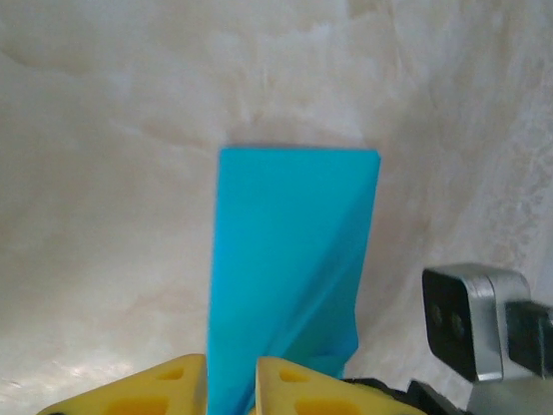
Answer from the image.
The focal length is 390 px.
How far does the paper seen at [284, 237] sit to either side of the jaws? Right by 21 mm
